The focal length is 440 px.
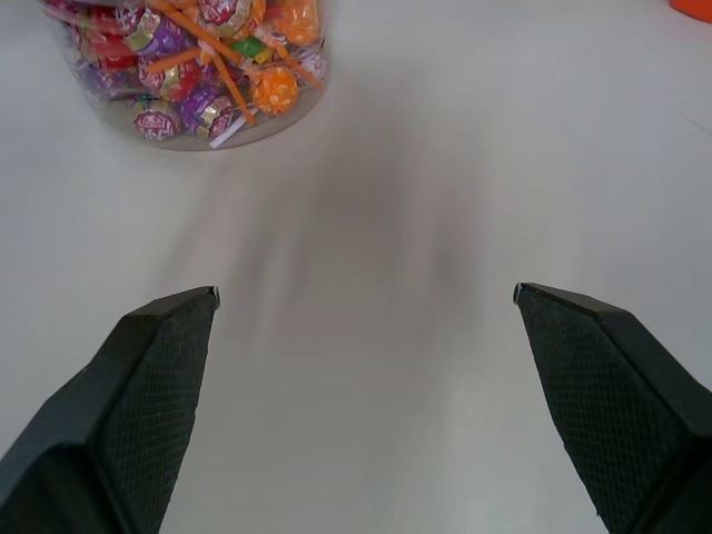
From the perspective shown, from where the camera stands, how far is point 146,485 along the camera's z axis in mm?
65

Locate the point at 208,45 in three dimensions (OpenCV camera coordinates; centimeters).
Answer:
(-5.8, -9.2, 18.2)

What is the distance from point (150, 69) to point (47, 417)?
0.17 metres

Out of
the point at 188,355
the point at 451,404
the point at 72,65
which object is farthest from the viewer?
the point at 72,65

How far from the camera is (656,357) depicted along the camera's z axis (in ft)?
0.21

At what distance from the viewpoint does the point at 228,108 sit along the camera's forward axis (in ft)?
0.67

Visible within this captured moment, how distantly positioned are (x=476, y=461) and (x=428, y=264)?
0.267 ft

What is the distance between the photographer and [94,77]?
0.20 metres

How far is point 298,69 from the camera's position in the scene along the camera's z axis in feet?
0.70

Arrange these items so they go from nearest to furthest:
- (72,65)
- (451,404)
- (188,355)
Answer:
1. (188,355)
2. (451,404)
3. (72,65)

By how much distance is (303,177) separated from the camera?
0.731ft

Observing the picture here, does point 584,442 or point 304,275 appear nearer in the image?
point 584,442

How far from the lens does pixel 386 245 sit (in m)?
0.20

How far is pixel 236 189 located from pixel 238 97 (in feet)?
0.14

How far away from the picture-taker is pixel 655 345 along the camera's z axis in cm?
6.7

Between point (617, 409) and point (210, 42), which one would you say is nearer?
point (617, 409)

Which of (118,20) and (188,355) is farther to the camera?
(118,20)

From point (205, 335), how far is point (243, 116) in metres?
0.14

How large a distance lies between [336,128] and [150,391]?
0.20m

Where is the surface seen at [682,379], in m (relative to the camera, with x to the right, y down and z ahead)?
(0.047, 0.016, 0.061)

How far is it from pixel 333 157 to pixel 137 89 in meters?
0.10

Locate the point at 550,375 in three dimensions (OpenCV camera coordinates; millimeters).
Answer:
(41, 22, 87)

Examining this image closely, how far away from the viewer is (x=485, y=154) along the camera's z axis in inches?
8.89
